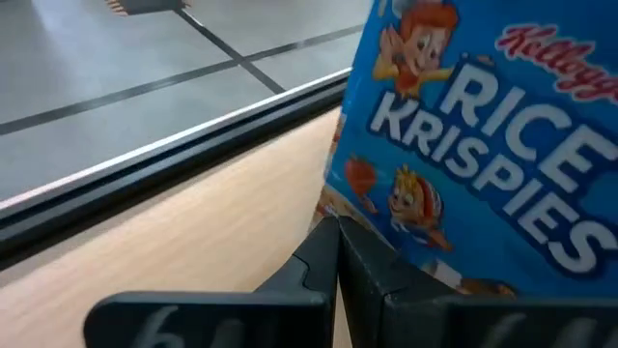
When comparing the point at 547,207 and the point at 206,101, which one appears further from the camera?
the point at 206,101

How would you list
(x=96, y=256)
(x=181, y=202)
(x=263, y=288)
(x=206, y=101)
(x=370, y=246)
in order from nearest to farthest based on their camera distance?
1. (x=263, y=288)
2. (x=370, y=246)
3. (x=96, y=256)
4. (x=181, y=202)
5. (x=206, y=101)

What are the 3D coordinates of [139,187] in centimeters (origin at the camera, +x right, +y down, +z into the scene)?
(-10.2, 0.6, 18.4)

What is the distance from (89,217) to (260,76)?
72.75 inches

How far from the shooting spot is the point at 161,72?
5.746 feet

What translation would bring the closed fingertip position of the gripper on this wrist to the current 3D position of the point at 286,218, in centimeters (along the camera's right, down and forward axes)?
(-2.2, 0.1, 4.0)

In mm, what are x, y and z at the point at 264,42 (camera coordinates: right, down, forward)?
(-332, -952, 2202)

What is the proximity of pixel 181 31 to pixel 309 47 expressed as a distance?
0.885 meters

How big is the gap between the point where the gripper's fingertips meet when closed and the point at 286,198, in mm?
53

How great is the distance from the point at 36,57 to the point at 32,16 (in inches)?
18.96

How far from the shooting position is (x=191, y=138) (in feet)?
0.701

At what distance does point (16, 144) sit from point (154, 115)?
0.527m

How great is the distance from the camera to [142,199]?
0.617 ft

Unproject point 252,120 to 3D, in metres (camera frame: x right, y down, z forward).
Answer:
(-0.044, -0.043, 0.236)

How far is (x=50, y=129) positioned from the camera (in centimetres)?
132.7

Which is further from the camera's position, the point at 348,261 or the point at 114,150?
the point at 114,150

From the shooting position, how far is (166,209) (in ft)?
0.463

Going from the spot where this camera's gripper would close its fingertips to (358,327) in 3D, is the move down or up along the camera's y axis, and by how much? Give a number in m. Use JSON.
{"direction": "down", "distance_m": 0.018}

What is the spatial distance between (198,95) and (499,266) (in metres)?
1.779

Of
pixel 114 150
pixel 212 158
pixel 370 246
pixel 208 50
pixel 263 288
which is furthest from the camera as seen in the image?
pixel 208 50

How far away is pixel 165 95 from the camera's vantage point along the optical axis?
5.306 ft

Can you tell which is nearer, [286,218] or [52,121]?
[286,218]

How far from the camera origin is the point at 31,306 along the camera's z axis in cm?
10.4

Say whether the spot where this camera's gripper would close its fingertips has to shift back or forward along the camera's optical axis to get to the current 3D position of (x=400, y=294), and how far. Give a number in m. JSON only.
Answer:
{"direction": "back", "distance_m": 0.052}

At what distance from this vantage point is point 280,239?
141mm

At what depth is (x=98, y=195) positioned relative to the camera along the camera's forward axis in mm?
168

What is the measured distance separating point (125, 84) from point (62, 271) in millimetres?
1811
